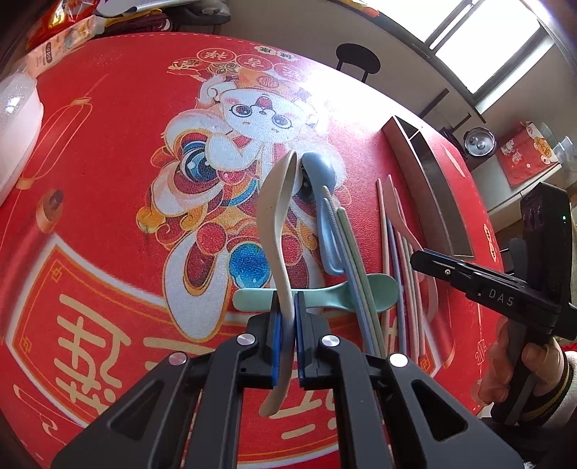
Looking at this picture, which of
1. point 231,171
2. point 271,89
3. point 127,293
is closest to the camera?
point 127,293

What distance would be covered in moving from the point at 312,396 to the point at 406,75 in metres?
1.532

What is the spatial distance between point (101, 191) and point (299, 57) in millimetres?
498

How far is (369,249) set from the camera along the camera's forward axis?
0.740 ft

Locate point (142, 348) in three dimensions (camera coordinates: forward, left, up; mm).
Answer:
(118, 101, -76)

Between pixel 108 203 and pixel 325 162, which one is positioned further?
pixel 325 162

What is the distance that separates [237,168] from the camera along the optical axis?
203 mm

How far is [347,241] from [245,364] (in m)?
0.144

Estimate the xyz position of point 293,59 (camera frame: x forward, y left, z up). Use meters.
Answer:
(0.370, -0.015, 0.398)

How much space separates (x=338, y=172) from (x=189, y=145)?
0.172m

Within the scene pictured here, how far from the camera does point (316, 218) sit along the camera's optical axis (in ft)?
0.704

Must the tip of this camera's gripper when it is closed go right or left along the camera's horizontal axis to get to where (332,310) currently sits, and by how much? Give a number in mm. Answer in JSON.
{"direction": "right", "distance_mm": 40}

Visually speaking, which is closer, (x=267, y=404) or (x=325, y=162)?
(x=267, y=404)

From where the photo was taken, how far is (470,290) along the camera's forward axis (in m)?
0.111

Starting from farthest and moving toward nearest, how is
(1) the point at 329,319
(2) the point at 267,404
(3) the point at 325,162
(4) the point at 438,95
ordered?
(4) the point at 438,95 > (3) the point at 325,162 > (1) the point at 329,319 > (2) the point at 267,404

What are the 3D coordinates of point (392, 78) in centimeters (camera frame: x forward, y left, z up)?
(96.0, -64.0, 97.3)

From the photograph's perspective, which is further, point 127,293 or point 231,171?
point 231,171

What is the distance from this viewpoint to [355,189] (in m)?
0.254

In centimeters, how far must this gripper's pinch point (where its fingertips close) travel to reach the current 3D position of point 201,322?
6.6

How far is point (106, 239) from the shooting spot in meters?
0.134

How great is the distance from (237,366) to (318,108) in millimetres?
352

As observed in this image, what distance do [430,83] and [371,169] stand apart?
135.5 centimetres

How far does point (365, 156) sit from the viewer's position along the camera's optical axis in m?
0.293

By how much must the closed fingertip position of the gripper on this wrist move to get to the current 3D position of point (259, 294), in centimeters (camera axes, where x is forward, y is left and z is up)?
(2.2, 1.9, -0.3)

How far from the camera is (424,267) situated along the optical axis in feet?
0.548

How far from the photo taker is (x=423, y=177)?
272 millimetres

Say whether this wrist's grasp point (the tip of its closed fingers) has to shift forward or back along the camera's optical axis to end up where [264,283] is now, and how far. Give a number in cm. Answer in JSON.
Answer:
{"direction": "forward", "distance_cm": 4.1}
